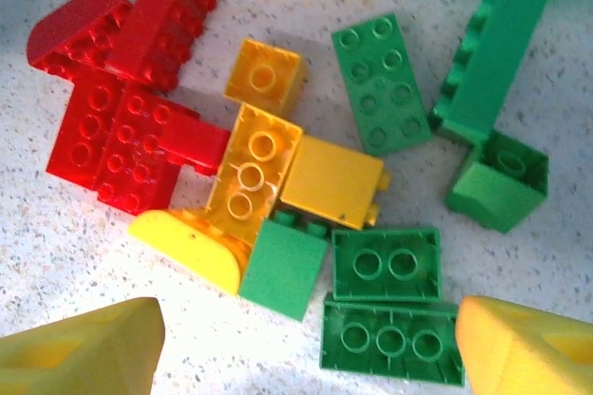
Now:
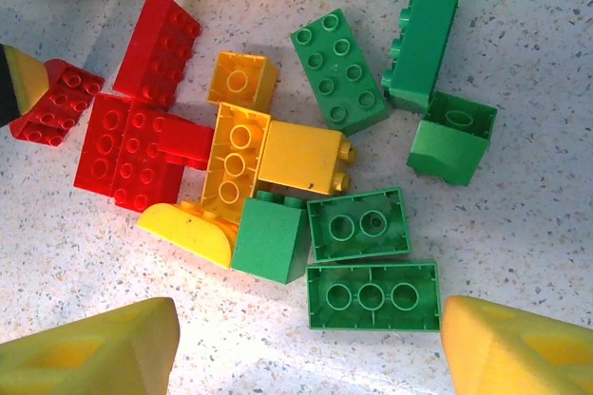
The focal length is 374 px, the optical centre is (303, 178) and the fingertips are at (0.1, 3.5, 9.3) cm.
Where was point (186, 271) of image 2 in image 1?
[175, 281]
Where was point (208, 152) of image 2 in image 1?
[220, 157]
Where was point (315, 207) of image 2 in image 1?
[341, 238]
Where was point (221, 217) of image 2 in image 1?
[228, 233]
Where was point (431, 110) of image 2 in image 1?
[485, 151]
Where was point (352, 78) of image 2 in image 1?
[399, 98]
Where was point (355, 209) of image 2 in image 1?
[385, 246]
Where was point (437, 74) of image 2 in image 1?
[498, 112]
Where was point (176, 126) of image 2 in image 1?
[185, 122]
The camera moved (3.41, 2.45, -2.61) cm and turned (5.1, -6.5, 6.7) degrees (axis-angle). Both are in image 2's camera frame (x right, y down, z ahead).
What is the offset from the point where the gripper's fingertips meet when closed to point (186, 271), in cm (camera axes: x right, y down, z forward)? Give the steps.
Same point in image 1: (175, 281)
Lens distortion: small
Corrected for the turn = (175, 281) rotated by (-5.1, 6.5, -6.7) degrees = (232, 326)
Shift in y = 326 - 271 = 55 px
Pixels from centre = 326 - 178 = 148 px
Depth = (focal length × move down - pixels from centre × move ahead) / shift = (374 × 2.45 - 148 × (-2.61)) / 55 = (916.3 - (-386.28)) / 55 = 1302.58 / 55 = 23.7 cm
Right of the camera = (x - centre x) × depth / focal length = (186 - 303) × 23.7 / 374 = -7.4 cm
Down from the camera = (y - centre y) × depth / focal length = (271 - 178) × 23.7 / 374 = 5.9 cm
Offset = (right, down, depth) - fingertips = (-7.4, 5.9, 23.7) - (0.1, 3.5, 9.3) = (-7.5, 2.4, 14.4) cm
Would closing now pinch that exact spot? no
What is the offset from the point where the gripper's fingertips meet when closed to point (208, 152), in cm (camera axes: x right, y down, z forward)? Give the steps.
Same point in image 1: (220, 157)
Lens distortion: small
Corrected for the turn = (220, 157) rotated by (-5.1, 6.5, -6.7) degrees = (264, 198)
Shift in x = 264 - 208 = 56 px
Pixels from centre = 264 - 303 = -39 px
Depth = (focal length × move right - pixels from centre × move ahead) / shift = (374 × 3.41 - (-39) × (-2.61)) / 56 = (1275.34 - 101.79) / 56 = 1173.55 / 56 = 21.0 cm
Right of the camera = (x - centre x) × depth / focal length = (208 - 303) × 21.0 / 374 = -5.3 cm
Down from the camera = (y - centre y) × depth / focal length = (152 - 178) × 21.0 / 374 = -1.5 cm
Offset = (right, down, depth) - fingertips = (-5.3, -1.5, 21.0) - (0.1, 3.5, 9.3) = (-5.4, -5.0, 11.7) cm
Would closing now pinch that exact spot? no
